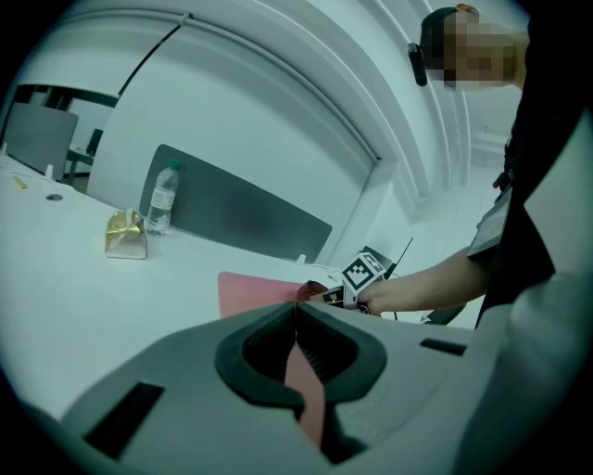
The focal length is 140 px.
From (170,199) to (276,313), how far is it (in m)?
0.43

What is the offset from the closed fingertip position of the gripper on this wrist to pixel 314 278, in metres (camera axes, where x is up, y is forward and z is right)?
(-0.144, 0.516, 0.073)

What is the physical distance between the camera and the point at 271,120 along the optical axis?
636 millimetres

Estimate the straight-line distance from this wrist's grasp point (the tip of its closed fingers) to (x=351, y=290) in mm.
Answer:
206

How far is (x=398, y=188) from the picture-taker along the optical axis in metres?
1.17

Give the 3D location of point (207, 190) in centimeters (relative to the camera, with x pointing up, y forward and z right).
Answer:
(14.7, 39.7, -29.1)

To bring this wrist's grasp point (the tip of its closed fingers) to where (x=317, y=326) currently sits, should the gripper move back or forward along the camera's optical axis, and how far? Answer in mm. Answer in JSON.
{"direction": "back", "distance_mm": 30}

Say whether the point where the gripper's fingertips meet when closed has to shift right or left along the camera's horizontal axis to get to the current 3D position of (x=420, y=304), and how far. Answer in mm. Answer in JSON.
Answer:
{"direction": "right", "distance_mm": 223}

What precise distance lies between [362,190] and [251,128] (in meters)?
1.01

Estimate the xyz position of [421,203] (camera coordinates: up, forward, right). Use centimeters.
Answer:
(45.3, 155.9, 173.8)

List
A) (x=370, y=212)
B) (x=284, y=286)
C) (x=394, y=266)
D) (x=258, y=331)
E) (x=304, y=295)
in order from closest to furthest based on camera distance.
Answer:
(x=258, y=331) → (x=304, y=295) → (x=284, y=286) → (x=394, y=266) → (x=370, y=212)

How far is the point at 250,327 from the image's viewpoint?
0.214 feet

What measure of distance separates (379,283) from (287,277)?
1.082ft

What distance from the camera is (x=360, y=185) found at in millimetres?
1134

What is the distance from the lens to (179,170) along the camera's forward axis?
32.9 cm

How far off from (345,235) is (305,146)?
30.46 inches

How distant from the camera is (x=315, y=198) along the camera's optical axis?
3.103ft

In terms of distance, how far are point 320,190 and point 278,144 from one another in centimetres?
41.2

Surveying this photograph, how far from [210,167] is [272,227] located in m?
0.32

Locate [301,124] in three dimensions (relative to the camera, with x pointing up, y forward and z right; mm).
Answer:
(678, 721, 28)

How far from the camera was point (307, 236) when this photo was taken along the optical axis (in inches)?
26.45

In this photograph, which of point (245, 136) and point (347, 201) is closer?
point (245, 136)

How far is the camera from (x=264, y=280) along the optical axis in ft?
1.36

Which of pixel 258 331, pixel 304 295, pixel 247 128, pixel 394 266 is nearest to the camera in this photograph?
pixel 258 331

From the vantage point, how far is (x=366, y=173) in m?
1.13

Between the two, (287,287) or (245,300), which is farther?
(287,287)

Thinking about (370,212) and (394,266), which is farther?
(370,212)
